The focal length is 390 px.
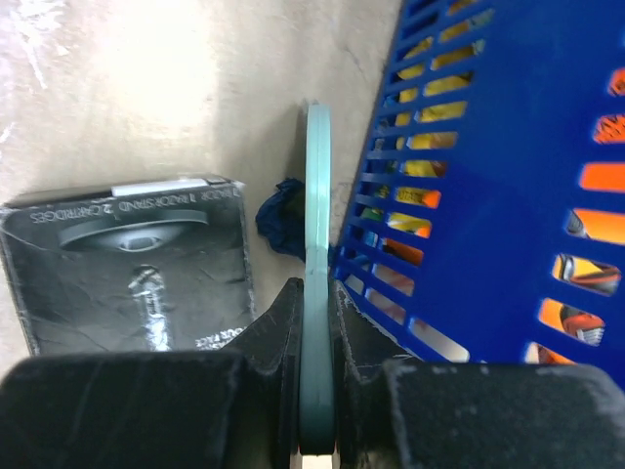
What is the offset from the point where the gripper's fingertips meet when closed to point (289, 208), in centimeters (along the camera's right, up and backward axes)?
(-1.9, 3.9, -10.3)

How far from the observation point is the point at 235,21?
0.219m

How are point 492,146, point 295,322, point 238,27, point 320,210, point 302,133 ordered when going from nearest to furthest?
1. point 295,322
2. point 320,210
3. point 492,146
4. point 238,27
5. point 302,133

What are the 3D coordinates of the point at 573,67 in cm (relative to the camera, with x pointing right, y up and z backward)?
(9.4, 6.4, -14.1)

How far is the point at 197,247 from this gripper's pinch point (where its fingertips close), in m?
0.067

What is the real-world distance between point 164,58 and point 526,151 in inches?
7.33

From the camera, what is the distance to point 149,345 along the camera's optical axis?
0.592ft

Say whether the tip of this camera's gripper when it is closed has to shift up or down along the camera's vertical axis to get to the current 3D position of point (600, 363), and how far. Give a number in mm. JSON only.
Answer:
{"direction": "down", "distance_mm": 19}

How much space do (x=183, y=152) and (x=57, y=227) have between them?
0.280ft

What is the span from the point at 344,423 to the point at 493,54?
178 mm

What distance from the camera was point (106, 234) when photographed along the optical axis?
0.532 ft

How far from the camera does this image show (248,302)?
0.201m

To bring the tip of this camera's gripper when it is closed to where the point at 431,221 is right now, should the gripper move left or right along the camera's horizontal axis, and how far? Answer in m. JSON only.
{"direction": "right", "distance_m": 0.057}

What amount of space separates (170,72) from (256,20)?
2.39 inches

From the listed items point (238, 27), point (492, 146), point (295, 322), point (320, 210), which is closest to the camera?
point (295, 322)

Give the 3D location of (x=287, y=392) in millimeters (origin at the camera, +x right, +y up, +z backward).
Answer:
(-6, -30, -75)

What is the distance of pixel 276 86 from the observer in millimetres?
238

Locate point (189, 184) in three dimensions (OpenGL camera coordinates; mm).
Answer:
(-61, 26, -180)

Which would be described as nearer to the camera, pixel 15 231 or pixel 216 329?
pixel 15 231

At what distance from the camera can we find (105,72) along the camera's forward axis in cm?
19.4

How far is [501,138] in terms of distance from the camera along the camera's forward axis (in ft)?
0.540

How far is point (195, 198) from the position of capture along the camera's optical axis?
0.177m

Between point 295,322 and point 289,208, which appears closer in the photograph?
point 295,322

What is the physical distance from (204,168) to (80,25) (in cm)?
8.9

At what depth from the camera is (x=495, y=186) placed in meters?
0.162

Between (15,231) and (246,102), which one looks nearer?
(15,231)

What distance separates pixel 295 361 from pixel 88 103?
18.2 centimetres
